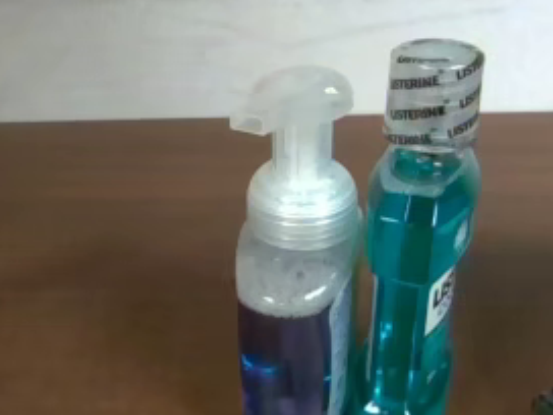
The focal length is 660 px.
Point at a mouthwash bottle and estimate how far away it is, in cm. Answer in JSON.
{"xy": [419, 281], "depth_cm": 24.1}
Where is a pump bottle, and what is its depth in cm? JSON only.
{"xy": [295, 322], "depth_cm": 24.2}
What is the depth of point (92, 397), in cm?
33.1
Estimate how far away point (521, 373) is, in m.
0.33
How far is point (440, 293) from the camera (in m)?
0.25
